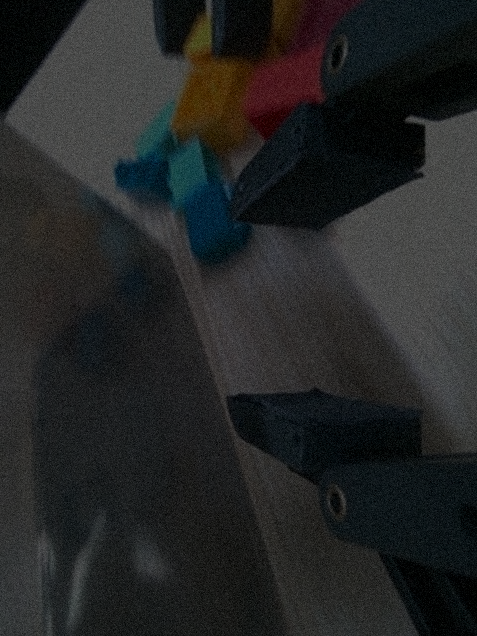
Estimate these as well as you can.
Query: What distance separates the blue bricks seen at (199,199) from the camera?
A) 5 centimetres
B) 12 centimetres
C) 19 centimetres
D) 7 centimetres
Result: C
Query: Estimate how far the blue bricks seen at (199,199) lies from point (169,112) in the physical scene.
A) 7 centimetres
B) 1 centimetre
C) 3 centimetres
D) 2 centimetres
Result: A
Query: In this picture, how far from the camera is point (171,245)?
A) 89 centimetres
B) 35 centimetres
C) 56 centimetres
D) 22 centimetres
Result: D
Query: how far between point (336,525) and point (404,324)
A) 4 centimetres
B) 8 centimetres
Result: B
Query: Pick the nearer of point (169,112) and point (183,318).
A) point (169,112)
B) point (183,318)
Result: B
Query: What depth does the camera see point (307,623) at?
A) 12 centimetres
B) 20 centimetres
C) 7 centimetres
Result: A
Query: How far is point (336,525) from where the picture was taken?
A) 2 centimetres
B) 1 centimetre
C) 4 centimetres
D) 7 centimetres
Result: D
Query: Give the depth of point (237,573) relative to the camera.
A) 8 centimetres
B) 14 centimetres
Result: B
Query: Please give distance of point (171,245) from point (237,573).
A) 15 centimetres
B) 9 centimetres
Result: A
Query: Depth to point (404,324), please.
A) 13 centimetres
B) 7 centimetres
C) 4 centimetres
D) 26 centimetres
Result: A
